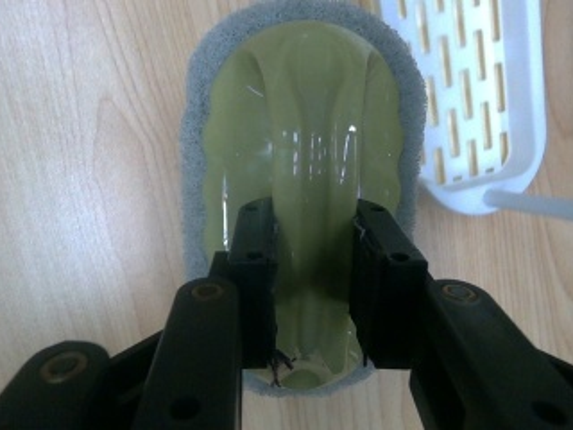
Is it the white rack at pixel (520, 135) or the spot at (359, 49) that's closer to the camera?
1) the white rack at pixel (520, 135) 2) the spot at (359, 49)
2
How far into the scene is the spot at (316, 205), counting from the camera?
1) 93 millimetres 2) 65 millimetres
1
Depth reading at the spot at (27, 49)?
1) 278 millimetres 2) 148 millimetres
2
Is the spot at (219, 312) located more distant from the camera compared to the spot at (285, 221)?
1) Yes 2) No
2
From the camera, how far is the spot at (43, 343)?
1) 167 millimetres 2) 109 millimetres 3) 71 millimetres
1
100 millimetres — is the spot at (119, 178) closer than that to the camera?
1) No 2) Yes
1
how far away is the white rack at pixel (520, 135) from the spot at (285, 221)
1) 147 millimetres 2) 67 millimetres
1
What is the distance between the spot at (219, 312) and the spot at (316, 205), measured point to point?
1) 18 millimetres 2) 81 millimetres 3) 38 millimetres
3
